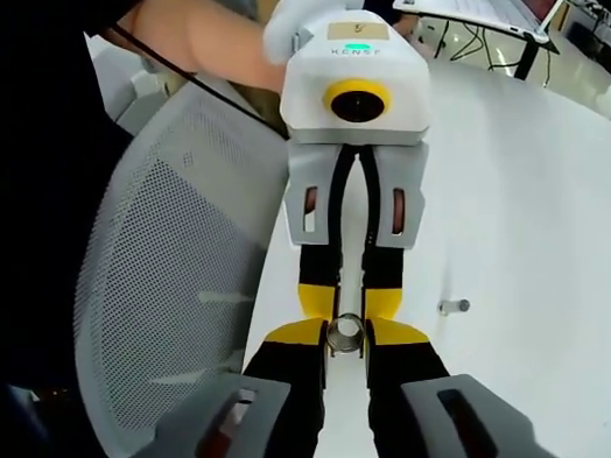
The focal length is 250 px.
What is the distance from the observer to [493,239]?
0.23m

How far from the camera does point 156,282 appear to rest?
214 millimetres

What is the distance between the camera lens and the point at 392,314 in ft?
0.41

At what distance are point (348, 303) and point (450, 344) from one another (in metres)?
0.12

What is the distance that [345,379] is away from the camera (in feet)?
0.71

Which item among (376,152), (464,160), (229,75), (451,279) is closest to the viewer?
(376,152)

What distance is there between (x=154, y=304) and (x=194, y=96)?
0.21 meters

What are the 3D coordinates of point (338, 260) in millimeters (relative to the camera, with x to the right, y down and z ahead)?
(18, 17, 135)

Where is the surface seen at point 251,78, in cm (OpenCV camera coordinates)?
(-5.2, -13.1, 18.7)

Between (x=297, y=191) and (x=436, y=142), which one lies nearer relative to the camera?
(x=297, y=191)

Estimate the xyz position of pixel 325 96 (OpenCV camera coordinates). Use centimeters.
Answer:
(0.7, -5.2, 8.7)

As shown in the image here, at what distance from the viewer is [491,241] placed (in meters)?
0.23

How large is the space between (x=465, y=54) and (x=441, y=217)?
2.10 m

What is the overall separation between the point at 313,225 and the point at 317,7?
0.380 feet

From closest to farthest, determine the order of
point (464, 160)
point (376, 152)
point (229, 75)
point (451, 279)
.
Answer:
point (376, 152) → point (229, 75) → point (451, 279) → point (464, 160)

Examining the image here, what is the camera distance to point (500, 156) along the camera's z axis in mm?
258

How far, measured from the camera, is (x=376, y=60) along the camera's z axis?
0.227 feet

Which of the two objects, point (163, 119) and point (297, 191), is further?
point (163, 119)

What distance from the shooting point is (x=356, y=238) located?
26.9 centimetres

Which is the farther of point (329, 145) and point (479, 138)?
point (479, 138)

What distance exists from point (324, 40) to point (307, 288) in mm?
121

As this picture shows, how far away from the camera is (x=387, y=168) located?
12.7cm

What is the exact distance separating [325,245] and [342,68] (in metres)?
0.09
